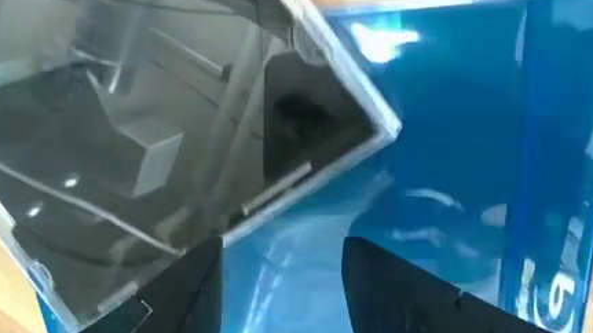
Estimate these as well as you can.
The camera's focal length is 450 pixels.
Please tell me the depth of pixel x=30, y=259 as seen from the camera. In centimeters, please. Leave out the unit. 14.0
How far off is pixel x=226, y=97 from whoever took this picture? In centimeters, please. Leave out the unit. 11.5
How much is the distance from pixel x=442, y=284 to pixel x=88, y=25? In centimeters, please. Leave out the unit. 10.7
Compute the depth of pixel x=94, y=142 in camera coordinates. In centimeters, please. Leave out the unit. 12.7
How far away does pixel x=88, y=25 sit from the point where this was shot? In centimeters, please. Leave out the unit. 11.8
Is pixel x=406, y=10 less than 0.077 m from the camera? no
